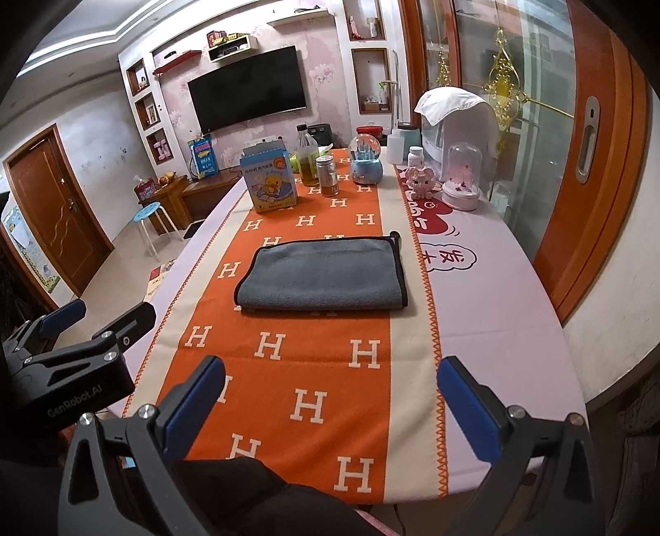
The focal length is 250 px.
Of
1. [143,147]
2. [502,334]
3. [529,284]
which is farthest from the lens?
[143,147]

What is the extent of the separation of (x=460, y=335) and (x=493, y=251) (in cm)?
24.4

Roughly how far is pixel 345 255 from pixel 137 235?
3289 millimetres

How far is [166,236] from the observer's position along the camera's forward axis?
2298mm

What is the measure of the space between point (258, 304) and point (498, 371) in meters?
0.404

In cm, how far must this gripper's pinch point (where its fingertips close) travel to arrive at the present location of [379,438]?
21.5

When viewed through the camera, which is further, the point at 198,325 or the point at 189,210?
the point at 189,210

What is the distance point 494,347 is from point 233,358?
0.416m

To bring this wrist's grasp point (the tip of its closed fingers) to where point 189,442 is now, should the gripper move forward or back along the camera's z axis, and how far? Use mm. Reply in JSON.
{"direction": "back", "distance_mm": 58}

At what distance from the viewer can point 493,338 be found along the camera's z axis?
1.090 feet

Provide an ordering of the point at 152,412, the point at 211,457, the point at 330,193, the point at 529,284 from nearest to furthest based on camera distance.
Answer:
1. the point at 152,412
2. the point at 211,457
3. the point at 529,284
4. the point at 330,193

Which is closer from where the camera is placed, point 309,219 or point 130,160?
point 309,219

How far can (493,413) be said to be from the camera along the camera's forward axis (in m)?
0.068

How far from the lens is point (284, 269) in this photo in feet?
1.595

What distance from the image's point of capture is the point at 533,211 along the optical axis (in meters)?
0.546

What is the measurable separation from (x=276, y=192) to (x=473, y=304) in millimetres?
556

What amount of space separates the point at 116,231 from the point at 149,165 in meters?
1.035

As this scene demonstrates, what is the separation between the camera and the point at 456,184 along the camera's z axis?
0.575m

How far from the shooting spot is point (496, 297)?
384 mm

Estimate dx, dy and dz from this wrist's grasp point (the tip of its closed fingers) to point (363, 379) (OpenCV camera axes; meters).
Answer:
(0.043, 0.095, 0.198)

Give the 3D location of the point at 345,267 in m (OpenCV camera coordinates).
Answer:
(0.028, -0.030, 0.468)

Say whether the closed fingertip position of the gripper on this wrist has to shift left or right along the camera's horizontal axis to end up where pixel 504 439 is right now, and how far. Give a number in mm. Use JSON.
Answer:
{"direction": "right", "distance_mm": 58}

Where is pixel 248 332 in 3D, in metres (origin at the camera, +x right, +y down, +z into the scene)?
(-0.140, 0.083, 0.408)

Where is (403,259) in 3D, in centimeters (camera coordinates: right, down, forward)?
(14.2, -4.8, 47.9)

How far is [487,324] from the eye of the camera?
1.153 ft

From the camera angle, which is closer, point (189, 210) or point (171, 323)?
point (171, 323)

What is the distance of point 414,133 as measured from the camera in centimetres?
77.1
